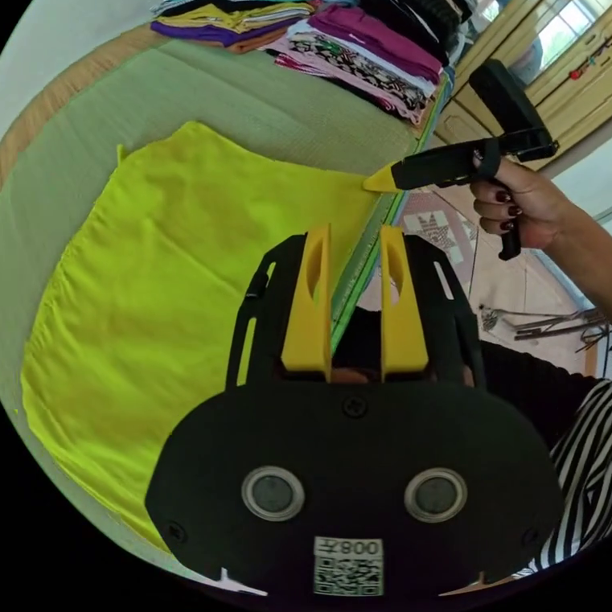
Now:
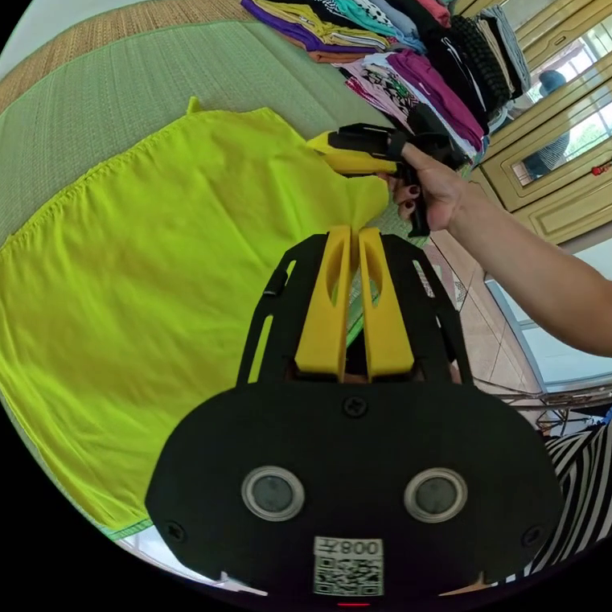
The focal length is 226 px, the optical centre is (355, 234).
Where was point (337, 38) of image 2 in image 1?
[251, 22]
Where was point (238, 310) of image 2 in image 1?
[218, 337]
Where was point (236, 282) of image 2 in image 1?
[208, 310]
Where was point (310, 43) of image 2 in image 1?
[226, 39]
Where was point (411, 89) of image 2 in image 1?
[343, 44]
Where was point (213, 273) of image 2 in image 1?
[186, 308]
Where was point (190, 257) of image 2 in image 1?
[163, 300]
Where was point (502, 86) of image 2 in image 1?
[447, 11]
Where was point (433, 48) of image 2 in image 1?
out of view
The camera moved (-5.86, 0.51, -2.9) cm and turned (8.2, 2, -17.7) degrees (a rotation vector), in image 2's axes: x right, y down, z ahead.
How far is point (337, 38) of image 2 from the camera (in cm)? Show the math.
Same point in image 1: (251, 22)
Lens distortion: too large to triangulate
Depth ≈ 46.4 cm
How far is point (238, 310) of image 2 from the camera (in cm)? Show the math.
Same point in image 1: (218, 337)
Lens distortion: too large to triangulate
Depth ≈ 20.9 cm
